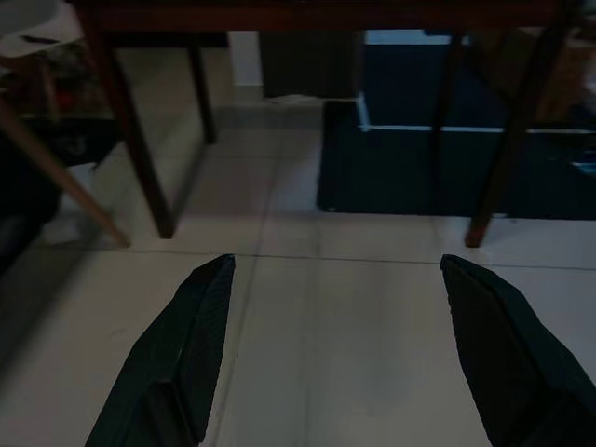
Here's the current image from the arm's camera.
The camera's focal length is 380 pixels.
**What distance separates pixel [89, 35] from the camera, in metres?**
0.788 m

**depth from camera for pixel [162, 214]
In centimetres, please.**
111.5 cm

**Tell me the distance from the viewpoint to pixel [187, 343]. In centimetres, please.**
7.4 cm

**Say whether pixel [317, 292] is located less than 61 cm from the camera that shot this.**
no

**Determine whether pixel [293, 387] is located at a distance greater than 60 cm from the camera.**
yes

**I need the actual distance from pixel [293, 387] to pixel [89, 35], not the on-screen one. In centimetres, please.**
86.2 cm

